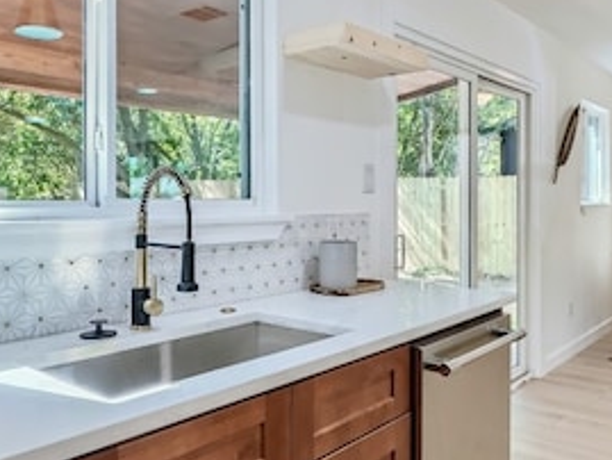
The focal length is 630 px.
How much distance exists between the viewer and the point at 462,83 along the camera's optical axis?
11.2 feet

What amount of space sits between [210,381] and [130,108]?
937mm

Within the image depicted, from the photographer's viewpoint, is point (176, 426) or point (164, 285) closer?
point (176, 426)

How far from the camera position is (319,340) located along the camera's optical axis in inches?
64.6

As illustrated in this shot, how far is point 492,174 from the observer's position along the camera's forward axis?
3881mm

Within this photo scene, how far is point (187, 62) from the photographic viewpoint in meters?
1.97

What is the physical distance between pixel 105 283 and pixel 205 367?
36cm

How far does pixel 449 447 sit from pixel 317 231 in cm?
90

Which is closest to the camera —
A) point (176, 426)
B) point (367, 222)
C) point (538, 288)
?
point (176, 426)

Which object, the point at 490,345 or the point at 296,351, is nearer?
the point at 296,351

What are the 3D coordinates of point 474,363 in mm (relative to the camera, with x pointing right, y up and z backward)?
(512, -397, -1886)

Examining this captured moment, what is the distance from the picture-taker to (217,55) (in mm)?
2062

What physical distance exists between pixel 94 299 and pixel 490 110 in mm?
2899

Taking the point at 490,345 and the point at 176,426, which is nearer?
the point at 176,426

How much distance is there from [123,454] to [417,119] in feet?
8.42

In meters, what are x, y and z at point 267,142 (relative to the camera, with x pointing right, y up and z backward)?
(-0.12, 0.30, -2.14)

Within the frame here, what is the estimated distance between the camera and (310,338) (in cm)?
174

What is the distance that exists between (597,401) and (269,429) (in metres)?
3.12

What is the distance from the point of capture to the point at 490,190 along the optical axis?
385 centimetres

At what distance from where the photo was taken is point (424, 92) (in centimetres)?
325

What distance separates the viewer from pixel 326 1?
7.71 feet

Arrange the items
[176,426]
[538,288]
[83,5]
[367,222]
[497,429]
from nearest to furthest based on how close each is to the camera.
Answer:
1. [176,426]
2. [83,5]
3. [497,429]
4. [367,222]
5. [538,288]

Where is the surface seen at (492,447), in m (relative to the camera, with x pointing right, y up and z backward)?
(0.60, -0.69, -2.01)
